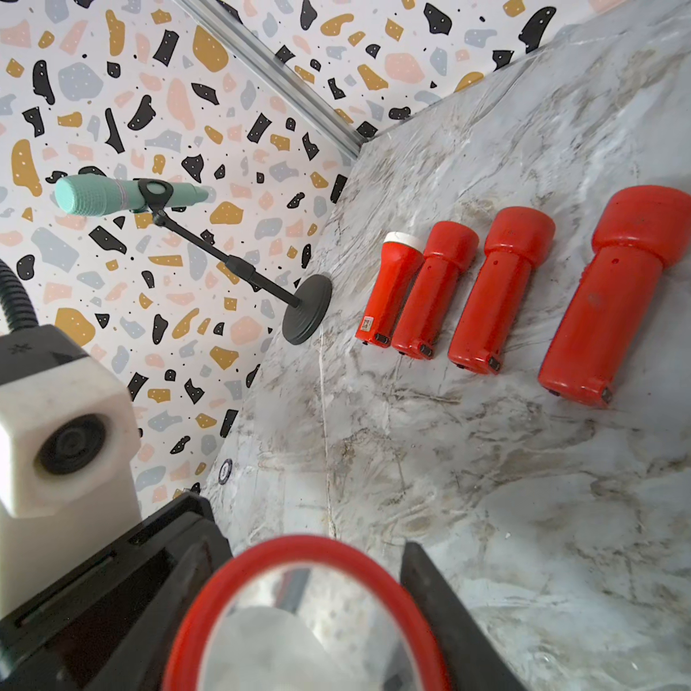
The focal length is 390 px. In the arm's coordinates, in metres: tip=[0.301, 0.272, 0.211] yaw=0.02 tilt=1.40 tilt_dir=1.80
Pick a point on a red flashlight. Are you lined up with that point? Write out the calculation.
Red flashlight: pixel (649, 219)
Spot straight below the gripper: (640, 680)
Offset right in the image: about 0.123 m
Offset up in the image: about 0.171 m
Image right, in the arm's axes = (cos(yaw), sin(yaw)) = (cos(0.02), sin(0.02)) = (1.000, 0.020)
Image up, in the arm's axes = (-sin(yaw), cos(yaw)) = (-0.020, 1.000)
Move = offset right * image right + offset up * image up = 0.123 * (1.000, 0.020) + 0.171 * (-0.020, 1.000) = (0.120, 0.173) m
Goal = tip + move = (0.301, 0.272) + (0.120, 0.173) = (0.421, 0.445) m
Length of the move = sqrt(0.120^2 + 0.173^2) = 0.211 m
Lined up (within 0.02 m)? 0.211 >= 0.02, so no
